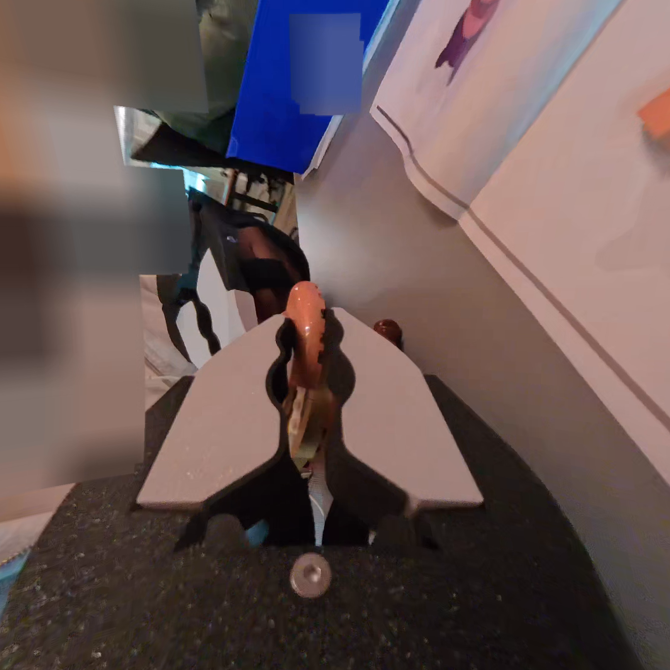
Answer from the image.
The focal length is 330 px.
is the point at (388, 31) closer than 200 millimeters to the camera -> no
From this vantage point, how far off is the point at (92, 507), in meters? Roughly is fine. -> 0.06
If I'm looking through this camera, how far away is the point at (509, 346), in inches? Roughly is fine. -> 5
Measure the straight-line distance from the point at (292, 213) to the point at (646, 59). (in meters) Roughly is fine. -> 3.72
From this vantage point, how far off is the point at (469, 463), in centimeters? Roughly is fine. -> 7
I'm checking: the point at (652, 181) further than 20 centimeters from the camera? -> no
